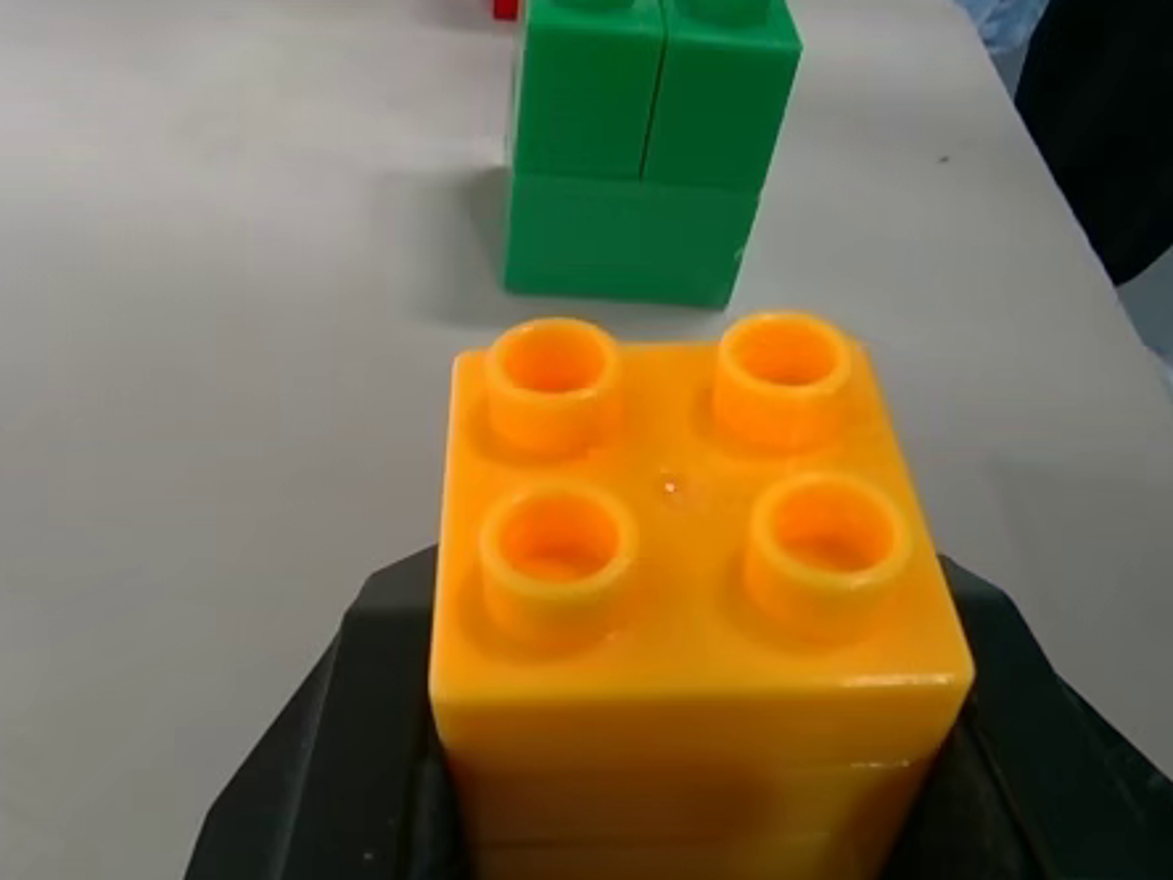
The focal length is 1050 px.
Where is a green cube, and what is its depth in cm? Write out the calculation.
Location: (733, 46)
Edges: (665, 43), (797, 48)
Size in the image = sqrt((797 - 665)^2 + (48 - 43)^2) = 132 px
Physical size: about 1.5 cm
Depth = focal length * physical size / size in the image = 1050 * 1.5 / 132 = 11.9 cm
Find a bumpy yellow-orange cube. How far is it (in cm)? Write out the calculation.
Location: (704, 661)
Edges: (435, 634), (958, 621)
Size in the image = sqrt((958 - 435)^2 + (634 - 621)^2) = 523 px
Physical size: about 3.3 cm
Depth = focal length * physical size / size in the image = 1050 * 3.3 / 523 = 6.6 cm
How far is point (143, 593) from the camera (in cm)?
9.9
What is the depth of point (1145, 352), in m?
0.144
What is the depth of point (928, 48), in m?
0.204
